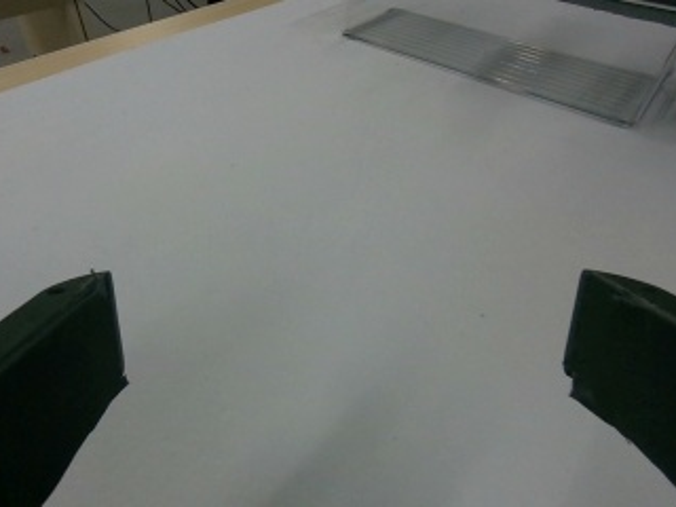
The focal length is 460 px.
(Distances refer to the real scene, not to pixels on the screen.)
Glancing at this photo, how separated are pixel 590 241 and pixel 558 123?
125mm

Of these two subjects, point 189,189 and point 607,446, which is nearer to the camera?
point 607,446

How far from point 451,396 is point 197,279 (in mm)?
119

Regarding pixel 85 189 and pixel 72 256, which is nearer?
pixel 72 256

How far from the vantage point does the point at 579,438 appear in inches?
6.72

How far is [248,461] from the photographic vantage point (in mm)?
153

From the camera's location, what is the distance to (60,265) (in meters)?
0.207

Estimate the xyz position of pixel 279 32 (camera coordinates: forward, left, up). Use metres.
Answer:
(0.424, 0.055, 0.207)

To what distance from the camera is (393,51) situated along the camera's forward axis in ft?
1.330

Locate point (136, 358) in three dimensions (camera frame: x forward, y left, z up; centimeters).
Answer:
(17.6, 8.0, -4.2)

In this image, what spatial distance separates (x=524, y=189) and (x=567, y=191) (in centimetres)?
2.5

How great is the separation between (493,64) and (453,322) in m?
0.281

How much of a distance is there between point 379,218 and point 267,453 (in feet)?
0.441

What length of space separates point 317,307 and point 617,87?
12.77 inches

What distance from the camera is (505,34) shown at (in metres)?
0.441

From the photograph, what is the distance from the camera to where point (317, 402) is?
171 mm

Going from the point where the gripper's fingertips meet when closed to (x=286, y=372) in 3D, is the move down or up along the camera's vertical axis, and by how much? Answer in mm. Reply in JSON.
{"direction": "down", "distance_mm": 40}

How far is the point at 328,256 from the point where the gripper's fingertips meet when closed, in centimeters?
11.2

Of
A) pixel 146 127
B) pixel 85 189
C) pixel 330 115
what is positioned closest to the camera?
pixel 85 189

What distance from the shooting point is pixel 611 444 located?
0.170 metres

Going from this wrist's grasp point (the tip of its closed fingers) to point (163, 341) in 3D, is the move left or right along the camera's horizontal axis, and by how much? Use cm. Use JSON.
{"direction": "left", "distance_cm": 7.4}

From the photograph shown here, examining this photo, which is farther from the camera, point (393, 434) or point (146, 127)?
point (146, 127)

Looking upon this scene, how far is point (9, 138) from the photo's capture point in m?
0.276

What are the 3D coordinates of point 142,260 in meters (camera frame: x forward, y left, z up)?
(0.212, 0.094, -0.004)

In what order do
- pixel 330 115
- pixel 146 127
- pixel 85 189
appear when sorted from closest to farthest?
pixel 85 189
pixel 146 127
pixel 330 115

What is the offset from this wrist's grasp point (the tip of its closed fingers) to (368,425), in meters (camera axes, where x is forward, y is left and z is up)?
(0.053, -0.009, -0.056)

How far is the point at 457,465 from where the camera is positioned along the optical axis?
15.9 cm
